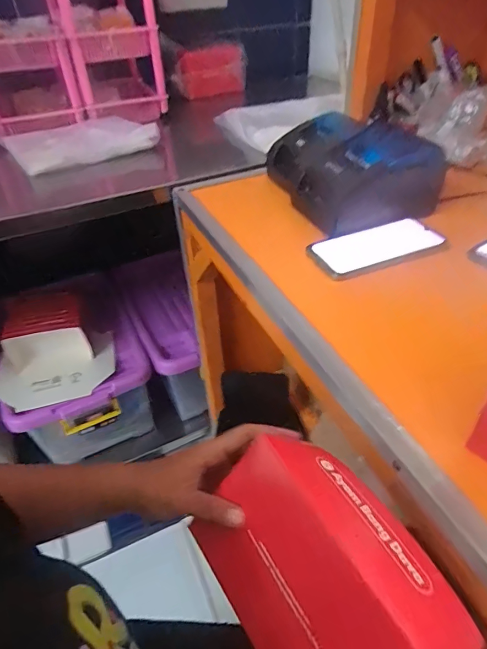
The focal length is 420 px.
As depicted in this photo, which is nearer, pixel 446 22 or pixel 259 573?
pixel 259 573

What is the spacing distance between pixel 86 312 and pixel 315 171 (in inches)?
32.93

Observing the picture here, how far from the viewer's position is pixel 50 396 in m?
1.009

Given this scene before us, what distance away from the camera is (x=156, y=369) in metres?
1.044

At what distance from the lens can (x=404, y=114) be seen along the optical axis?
0.765 meters

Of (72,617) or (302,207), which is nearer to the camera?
(72,617)

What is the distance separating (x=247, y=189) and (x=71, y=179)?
13.88 inches

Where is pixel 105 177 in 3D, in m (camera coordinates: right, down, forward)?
(-0.274, -0.291, 0.824)

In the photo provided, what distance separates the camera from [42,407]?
0.955m

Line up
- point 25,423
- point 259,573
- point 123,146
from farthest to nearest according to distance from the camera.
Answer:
point 25,423 > point 123,146 > point 259,573

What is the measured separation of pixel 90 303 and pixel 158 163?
0.491 metres

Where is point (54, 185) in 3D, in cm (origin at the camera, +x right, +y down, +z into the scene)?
(-37.9, -27.8, 83.2)

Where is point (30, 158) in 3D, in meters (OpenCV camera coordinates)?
(-0.412, -0.322, 0.805)

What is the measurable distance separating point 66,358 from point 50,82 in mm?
659

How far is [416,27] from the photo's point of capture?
2.447 feet

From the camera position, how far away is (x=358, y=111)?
0.745m

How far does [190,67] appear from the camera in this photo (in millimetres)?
1173

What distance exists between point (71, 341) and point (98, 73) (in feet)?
2.321

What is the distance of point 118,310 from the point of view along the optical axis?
1216 mm

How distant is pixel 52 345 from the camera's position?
0.998 meters

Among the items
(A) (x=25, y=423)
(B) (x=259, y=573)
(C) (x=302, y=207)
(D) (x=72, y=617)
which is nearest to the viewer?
(D) (x=72, y=617)

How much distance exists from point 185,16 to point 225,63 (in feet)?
0.547

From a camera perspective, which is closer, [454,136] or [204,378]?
[454,136]
